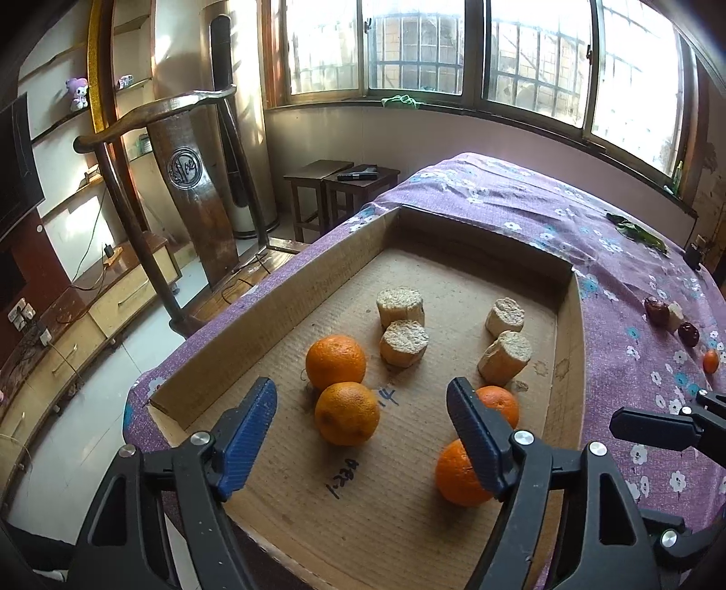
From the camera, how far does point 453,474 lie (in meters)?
0.105

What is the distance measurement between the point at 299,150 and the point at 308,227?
23.05 inches

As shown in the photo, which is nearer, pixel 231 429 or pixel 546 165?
pixel 231 429

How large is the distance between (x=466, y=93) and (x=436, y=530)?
1.628 m

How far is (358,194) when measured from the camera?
1.264 m

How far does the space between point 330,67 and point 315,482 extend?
2074mm

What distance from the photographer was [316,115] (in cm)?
142.5

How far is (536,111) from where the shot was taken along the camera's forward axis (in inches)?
39.01

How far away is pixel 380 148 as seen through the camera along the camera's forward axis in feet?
4.573

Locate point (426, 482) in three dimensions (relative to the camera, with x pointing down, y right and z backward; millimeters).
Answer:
(92, 33, -122)

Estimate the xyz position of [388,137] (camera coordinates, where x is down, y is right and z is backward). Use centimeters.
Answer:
(-92.5, 14.2, -132.3)

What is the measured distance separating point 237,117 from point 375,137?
33.07 inches

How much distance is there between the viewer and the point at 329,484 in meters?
0.122

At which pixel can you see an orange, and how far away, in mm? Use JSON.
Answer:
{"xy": [346, 413], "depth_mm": 124}

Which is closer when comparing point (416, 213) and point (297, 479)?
point (297, 479)

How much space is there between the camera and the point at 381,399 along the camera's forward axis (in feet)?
0.529

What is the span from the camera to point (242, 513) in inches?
4.03

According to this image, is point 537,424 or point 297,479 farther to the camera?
point 537,424

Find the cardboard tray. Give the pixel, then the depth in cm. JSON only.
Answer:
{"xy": [254, 312], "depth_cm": 17.3}
